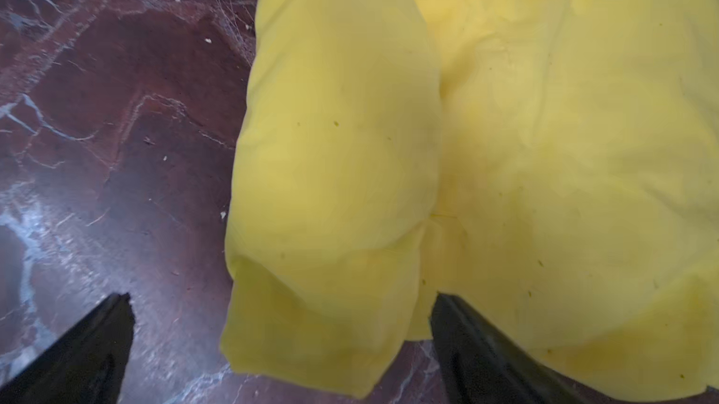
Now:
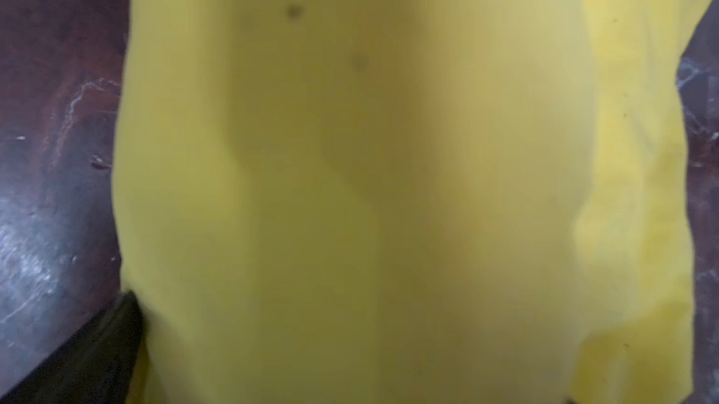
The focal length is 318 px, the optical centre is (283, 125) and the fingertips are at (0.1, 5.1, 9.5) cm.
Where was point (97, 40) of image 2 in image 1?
[154, 72]
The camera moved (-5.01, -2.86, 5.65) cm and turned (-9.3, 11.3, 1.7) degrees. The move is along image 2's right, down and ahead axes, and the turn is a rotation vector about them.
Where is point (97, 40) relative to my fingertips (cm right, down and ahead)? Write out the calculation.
Match in image 1: (154, 72)
Lens distortion: small
With the camera's turn undone = (154, 72) rotated by (9.3, -11.3, -1.7) degrees = (63, 13)
Disparity in x = 63 - 97 = -34 px
Pixels from centre = 63 - 283 = -220 px
Depth = (focal length · move right - pixels from centre · move ahead) / disparity = (318 · (-5.01) - (-220) · 5.65) / (-34) = (-1593.18 - (-1243)) / (-34) = -350.18 / (-34) = 10.3 cm
Right of the camera ≈ -6.0 cm
Down from the camera ≈ -2.6 cm
From the fingertips = (right, down, depth) - fingertips = (-6.0, -2.6, 10.3) - (0.1, 5.1, 9.5) = (-6.1, -7.7, 0.8) cm
Would the fingertips close on that exact spot? no
